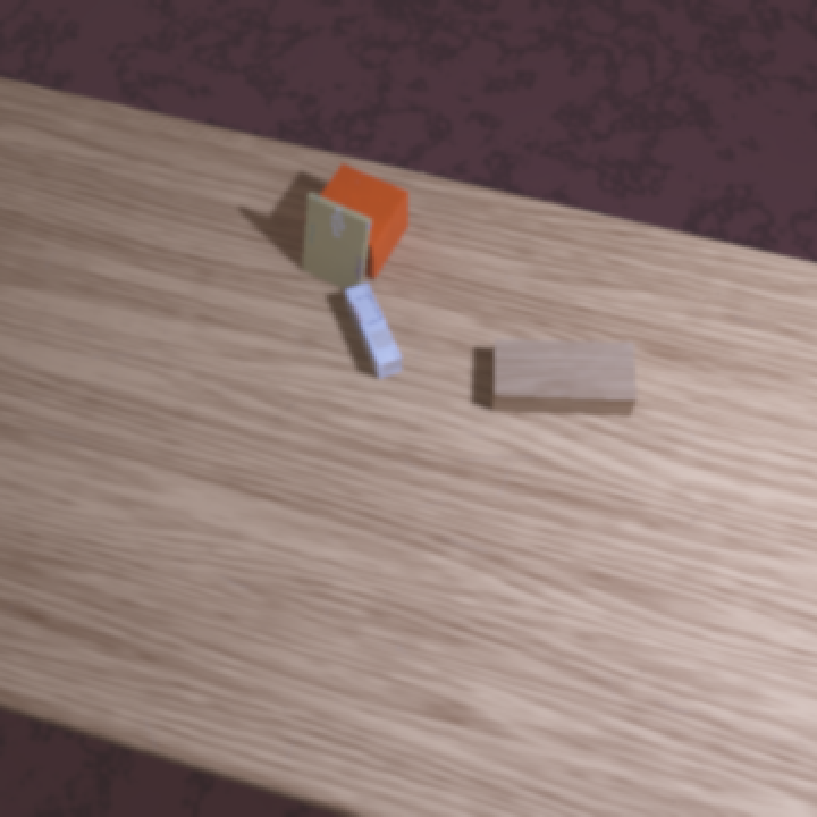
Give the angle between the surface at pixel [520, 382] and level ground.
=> 0°
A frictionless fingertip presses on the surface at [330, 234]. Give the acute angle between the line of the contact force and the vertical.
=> 74°
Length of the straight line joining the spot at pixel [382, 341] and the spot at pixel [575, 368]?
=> 0.15 m
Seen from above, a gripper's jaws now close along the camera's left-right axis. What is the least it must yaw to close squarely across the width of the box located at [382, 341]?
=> 21°
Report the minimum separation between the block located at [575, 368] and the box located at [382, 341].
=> 0.07 m
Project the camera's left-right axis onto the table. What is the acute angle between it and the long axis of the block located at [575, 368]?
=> 2°
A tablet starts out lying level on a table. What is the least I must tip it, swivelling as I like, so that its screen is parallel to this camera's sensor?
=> 26°
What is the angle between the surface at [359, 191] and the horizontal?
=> 0°
